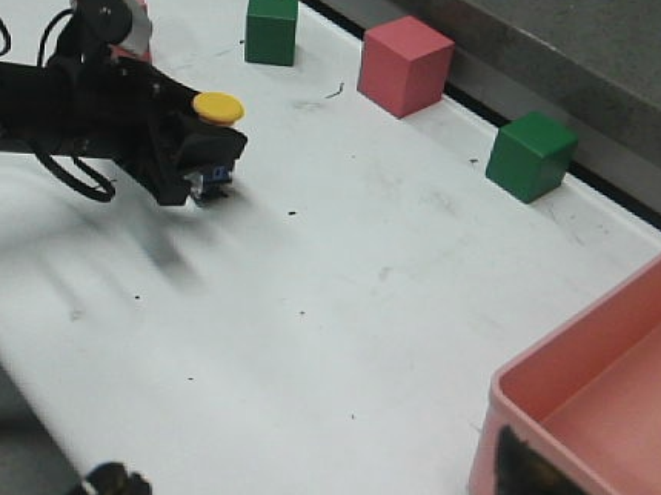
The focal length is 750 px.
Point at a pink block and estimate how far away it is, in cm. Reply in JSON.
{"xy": [405, 54], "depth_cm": 67.3}
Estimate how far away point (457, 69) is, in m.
0.723
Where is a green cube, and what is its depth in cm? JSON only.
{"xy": [534, 146], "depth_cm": 61.1}
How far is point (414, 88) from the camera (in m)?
0.696
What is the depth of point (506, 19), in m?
0.658
